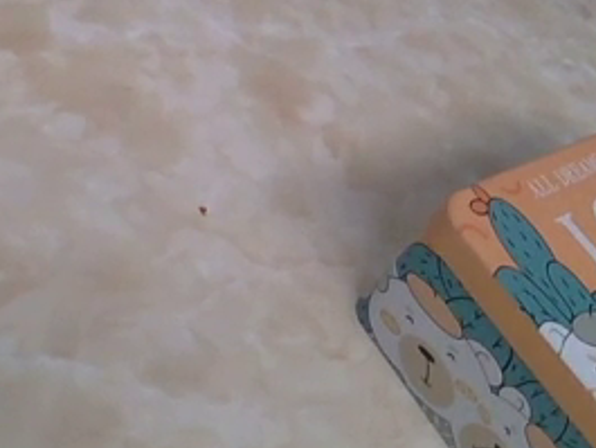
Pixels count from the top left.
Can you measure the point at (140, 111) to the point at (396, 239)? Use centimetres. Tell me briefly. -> Approximately 12.9 centimeters.
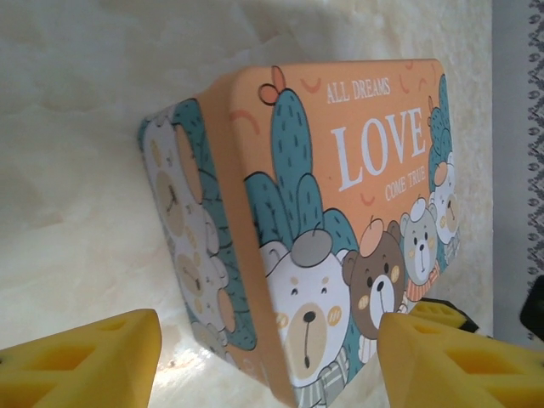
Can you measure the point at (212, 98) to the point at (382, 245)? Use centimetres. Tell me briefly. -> Approximately 10.4 centimeters.
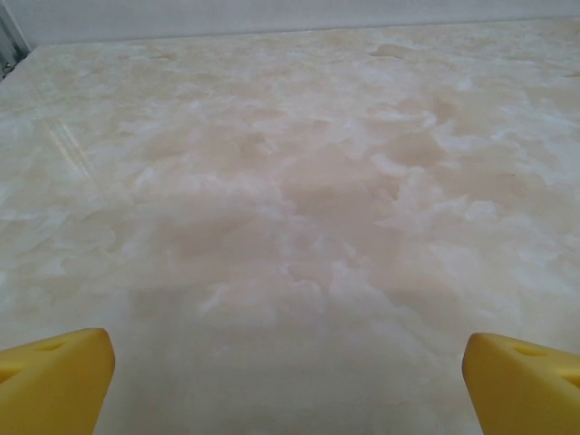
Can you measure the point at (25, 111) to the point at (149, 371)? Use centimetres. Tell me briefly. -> Approximately 26.3 centimeters.
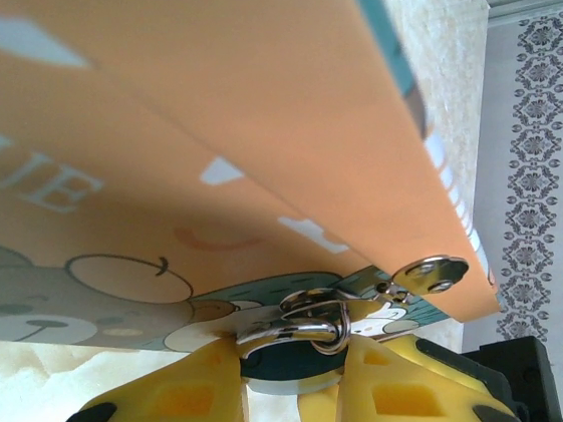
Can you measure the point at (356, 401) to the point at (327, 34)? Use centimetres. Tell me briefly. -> Approximately 5.7 centimeters.
